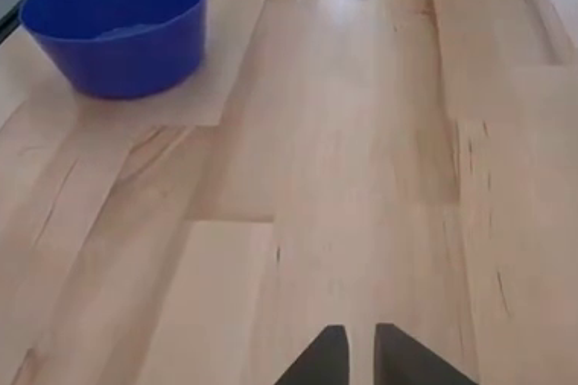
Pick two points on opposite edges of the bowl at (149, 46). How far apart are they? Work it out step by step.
Actual size ≈ 9.8 cm
Opposite edges: (37, 41), (204, 41)
Apparent size = 204 − 37 = 167 px
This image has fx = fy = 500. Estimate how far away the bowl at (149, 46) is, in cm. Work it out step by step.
Depth = focal length × actual size ÷ apparent size = 500 × 9.8 ÷ 167 = 29.3 cm
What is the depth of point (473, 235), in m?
0.238
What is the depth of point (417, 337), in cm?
20.4
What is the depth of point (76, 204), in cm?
26.1
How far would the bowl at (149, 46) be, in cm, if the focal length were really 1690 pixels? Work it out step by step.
Depth = focal length × actual size ÷ apparent size = 1690 × 9.8 ÷ 167 = 99.2 cm
